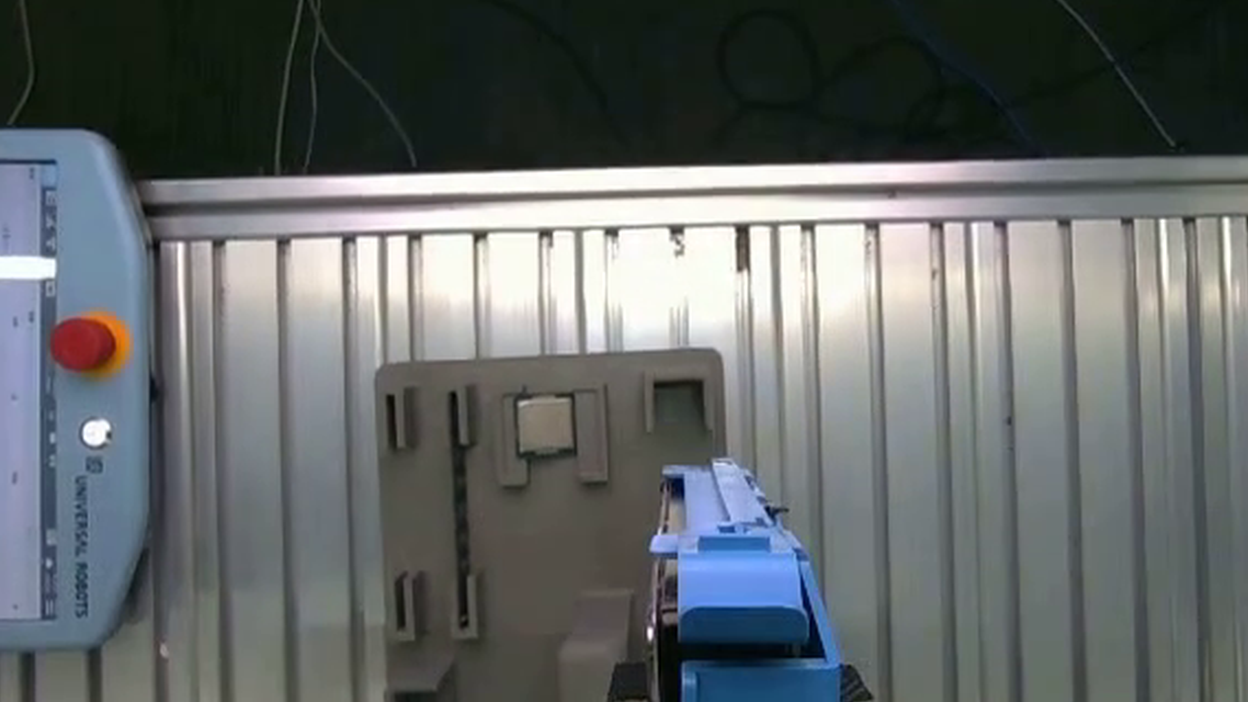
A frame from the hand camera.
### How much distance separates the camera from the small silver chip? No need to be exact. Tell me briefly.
I'd estimate 511 millimeters.

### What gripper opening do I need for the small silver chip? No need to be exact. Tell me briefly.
It measures about 33 millimeters.

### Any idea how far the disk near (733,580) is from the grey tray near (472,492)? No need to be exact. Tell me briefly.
approx 419 millimeters

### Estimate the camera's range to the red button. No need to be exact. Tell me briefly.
Estimated at 471 millimeters.

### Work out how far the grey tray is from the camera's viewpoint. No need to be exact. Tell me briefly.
517 millimeters from the camera.

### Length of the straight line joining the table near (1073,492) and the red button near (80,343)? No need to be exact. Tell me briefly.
Approximately 582 millimeters.

